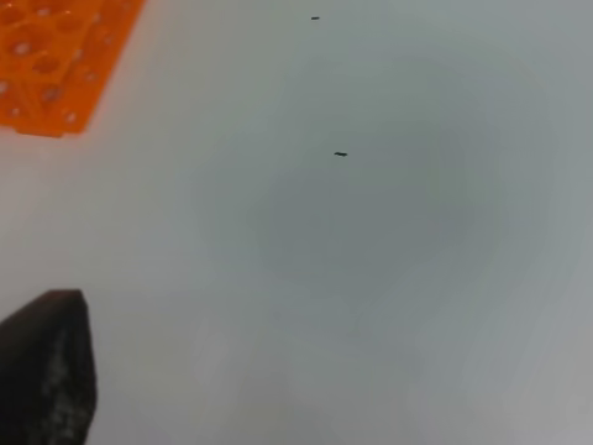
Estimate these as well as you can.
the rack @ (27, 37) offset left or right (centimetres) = left 19.7
